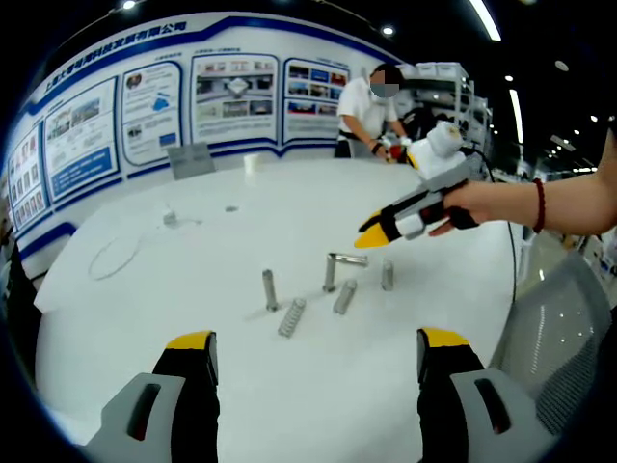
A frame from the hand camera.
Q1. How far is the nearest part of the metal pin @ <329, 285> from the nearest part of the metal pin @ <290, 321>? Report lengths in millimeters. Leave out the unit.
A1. 32

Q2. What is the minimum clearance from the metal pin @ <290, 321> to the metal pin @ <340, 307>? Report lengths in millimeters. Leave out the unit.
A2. 36

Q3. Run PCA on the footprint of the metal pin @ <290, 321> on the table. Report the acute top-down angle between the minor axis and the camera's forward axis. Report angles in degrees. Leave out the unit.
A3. 70

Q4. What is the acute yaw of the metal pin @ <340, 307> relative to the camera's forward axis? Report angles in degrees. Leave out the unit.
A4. 27

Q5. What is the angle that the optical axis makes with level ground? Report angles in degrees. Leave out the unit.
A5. 29

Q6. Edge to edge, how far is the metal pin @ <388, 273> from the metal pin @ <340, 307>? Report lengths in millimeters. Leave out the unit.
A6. 40

